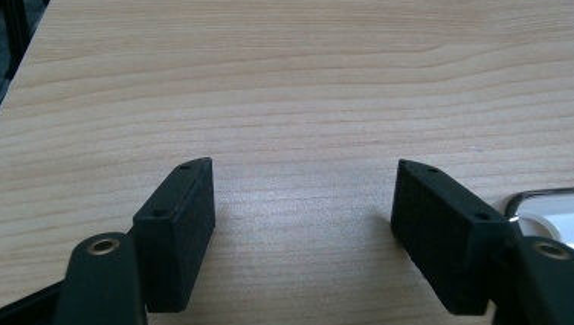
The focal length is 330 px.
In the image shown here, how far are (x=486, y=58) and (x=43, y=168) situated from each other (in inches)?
7.38

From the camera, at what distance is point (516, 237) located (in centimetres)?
6.5

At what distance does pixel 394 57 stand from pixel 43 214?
0.496 ft

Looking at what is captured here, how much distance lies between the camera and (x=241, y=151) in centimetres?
12.2

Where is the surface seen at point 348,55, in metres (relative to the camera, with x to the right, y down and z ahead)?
(0.028, -0.048, 0.150)

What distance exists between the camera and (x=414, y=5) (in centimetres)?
17.0

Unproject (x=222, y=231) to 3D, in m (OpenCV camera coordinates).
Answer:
(-0.021, 0.022, 0.107)

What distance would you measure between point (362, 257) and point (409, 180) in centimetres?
3.2

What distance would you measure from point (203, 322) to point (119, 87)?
0.326ft

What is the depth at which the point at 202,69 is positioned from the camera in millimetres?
142

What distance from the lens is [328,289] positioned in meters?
0.10

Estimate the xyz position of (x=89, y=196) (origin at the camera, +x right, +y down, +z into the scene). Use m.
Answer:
(-0.068, 0.012, 0.111)

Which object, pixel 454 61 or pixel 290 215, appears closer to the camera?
pixel 290 215

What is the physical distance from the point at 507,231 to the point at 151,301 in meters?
0.07

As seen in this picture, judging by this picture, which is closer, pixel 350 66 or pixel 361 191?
pixel 361 191

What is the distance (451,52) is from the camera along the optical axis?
6.03 inches

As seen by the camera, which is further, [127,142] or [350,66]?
[350,66]

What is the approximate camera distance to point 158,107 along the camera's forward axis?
13.1 cm

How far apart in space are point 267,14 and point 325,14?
0.03m

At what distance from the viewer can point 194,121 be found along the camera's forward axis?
12.8 cm

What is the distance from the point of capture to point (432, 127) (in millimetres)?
131
